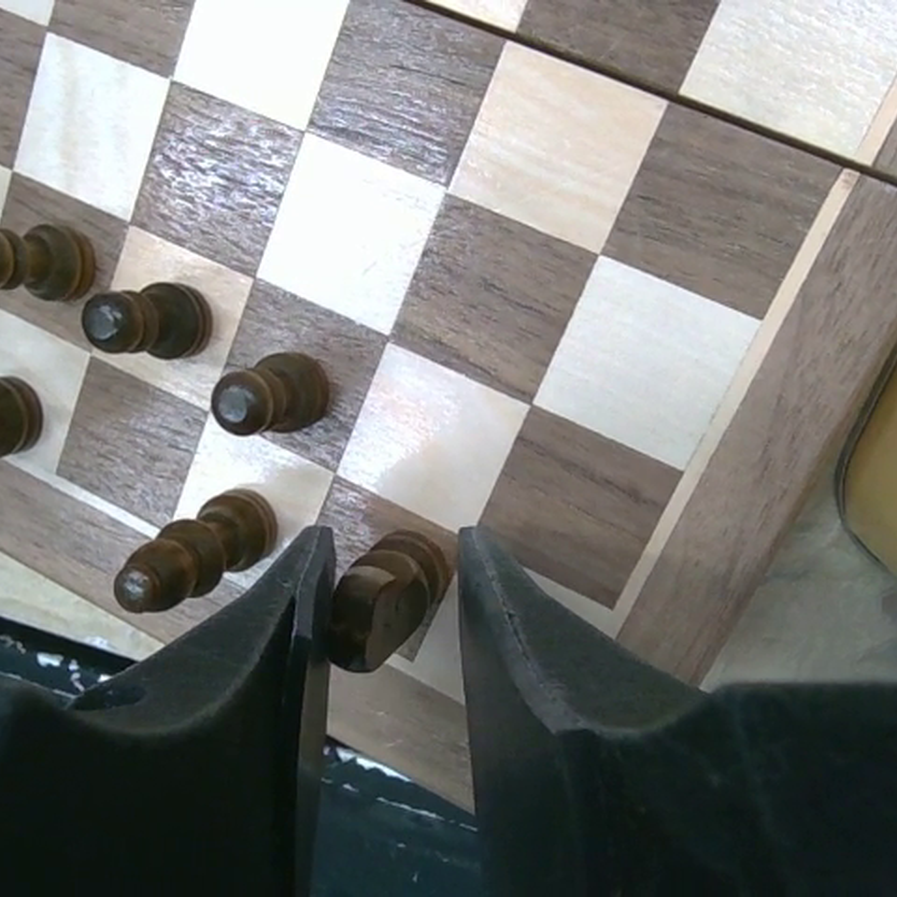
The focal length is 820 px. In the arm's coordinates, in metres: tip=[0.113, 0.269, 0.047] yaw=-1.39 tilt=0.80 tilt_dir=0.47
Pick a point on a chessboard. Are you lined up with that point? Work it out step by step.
Chessboard: pixel (595, 288)
Spot straight below the gripper: (395, 544)
Offset right in the picture ≈ 0.034 m
Offset up in the picture ≈ 0.047 m
Picture right, in the arm's axes = (cos(yaw), sin(yaw)) = (cos(-1.39), sin(-1.39)) = (0.180, -0.984)
Picture up, in the arm's axes = (-sin(yaw), cos(yaw)) = (0.984, 0.180)
Move = offset right · picture right + offset up · picture up = 0.034 · (0.180, -0.984) + 0.047 · (0.984, 0.180) = (0.052, -0.025) m
New position = tip + move = (0.113, 0.269) + (0.052, -0.025) = (0.165, 0.244) m
Distance to move = √(0.052² + (-0.025)²) = 0.058 m
Lined up (within 0.02 m)? 0.058 ≥ 0.02, so no
